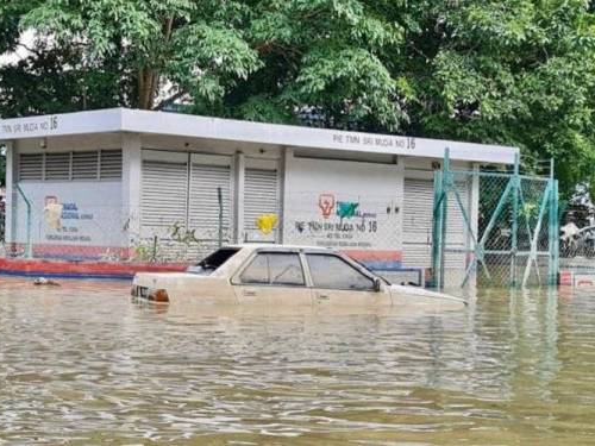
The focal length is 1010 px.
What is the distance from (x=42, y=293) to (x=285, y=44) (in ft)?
41.4

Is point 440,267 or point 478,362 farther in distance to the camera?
point 440,267

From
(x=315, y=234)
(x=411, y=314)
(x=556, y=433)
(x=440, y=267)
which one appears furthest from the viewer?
(x=315, y=234)

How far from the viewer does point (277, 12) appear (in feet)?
84.7

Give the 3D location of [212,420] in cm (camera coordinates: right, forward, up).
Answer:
(-55, 650, -127)

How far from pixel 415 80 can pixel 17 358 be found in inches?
828

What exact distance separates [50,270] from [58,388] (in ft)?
41.0

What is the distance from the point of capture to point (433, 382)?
27.1 ft

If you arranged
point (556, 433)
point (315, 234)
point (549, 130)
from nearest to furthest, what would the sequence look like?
point (556, 433) < point (315, 234) < point (549, 130)

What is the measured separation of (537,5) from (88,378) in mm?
23649

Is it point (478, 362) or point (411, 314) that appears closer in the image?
point (478, 362)

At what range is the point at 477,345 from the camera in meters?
10.9

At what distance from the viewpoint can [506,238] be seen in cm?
2798

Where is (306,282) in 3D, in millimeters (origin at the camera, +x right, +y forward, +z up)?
(115, 13111, -770)

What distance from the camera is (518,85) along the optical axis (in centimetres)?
2833

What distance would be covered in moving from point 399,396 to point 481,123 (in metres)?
21.9

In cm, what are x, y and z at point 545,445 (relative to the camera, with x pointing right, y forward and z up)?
(147, 600, -131)

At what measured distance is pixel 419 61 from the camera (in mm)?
29524

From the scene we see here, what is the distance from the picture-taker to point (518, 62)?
97.6 ft

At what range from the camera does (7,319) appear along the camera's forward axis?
478 inches

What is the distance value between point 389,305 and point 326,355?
3.93 meters

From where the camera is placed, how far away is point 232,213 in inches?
912

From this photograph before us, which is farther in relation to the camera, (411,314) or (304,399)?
(411,314)
